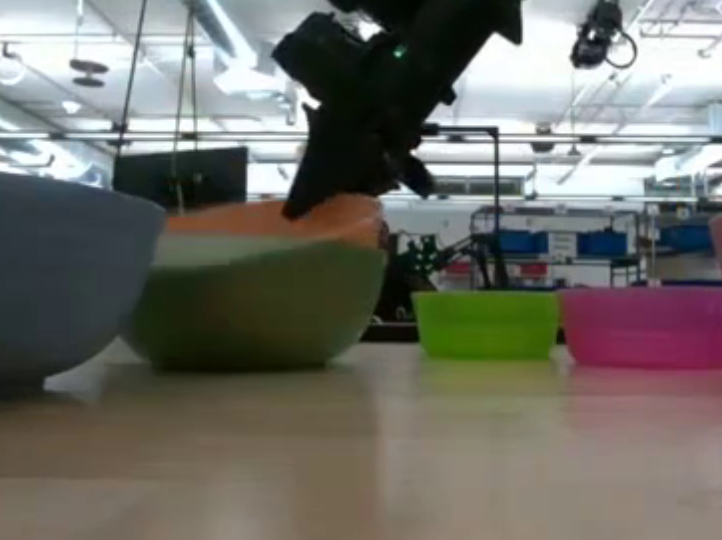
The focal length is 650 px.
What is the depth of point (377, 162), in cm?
48.5
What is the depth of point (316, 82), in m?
0.38
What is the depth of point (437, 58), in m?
0.45
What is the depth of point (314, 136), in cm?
45.0
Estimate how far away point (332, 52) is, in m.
0.38
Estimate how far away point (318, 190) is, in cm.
44.6
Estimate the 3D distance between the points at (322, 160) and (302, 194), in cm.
2.7
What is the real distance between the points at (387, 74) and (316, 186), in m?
0.09
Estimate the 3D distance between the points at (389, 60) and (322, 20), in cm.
5.9
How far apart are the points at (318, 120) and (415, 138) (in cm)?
7.3
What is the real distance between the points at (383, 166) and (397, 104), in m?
0.06
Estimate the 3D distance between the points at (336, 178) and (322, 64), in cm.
8.6
